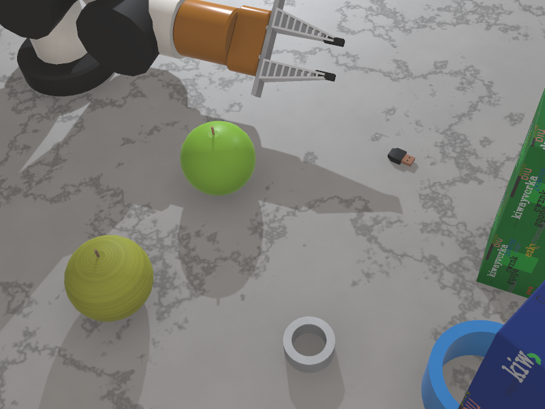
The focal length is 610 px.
If I'm looking through this camera, how far away is the USB stick at x=400, y=157? No need to be exact. Reply in plain English.
Answer:
Somewhere near 70 cm.
I need the actual distance from the USB stick at x=400, y=157 to point x=472, y=67, not the on-screen one. No need to be exact. Reply in plain English.
Answer:
It's about 20 cm.
Please tell me the depth of point x=143, y=292 as seen from the camera. No need to be exact. Reply in plain English.
Answer:
Approximately 57 cm.
Which is closer: point x=537, y=356, point x=472, y=67? Reply in plain English.
Answer:
Point x=537, y=356.
Depth of point x=143, y=291 from the viewer? No need to be exact. Reply in plain English.
Answer:
The camera is 57 cm from point x=143, y=291.
Find the depth of point x=109, y=6. No need to be exact. Reply in plain English.
Answer:
It's 69 cm away.
What is the distance between the camera and point x=105, y=200? No need to be exact. Reply in plain English.
Answer:
Estimated at 70 cm.
Estimate depth: point x=240, y=13. No need to be exact. Reply in plain English.
Answer:
I'd say 71 cm.
